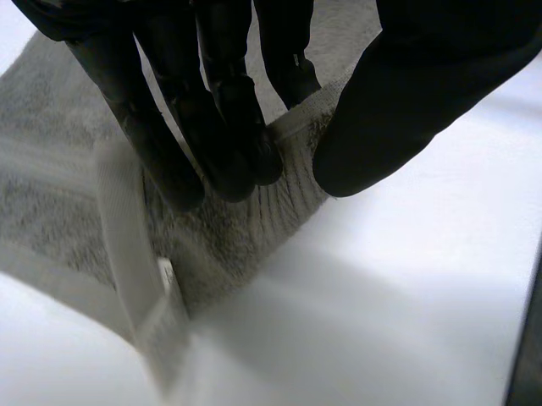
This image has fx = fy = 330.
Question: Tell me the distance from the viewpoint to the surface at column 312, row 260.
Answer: Estimated at 9.9 inches.

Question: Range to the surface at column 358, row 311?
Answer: Its depth is about 9.3 inches.

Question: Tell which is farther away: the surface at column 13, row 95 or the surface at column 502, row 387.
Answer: The more distant is the surface at column 13, row 95.

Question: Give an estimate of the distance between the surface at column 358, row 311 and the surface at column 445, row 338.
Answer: ~2.3 inches

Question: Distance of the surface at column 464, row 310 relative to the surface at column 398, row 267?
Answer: approx 2.0 inches

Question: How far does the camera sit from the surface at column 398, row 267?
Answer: Looks like 9.6 inches.

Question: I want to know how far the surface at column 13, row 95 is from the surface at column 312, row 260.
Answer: Roughly 12.6 inches in a straight line.

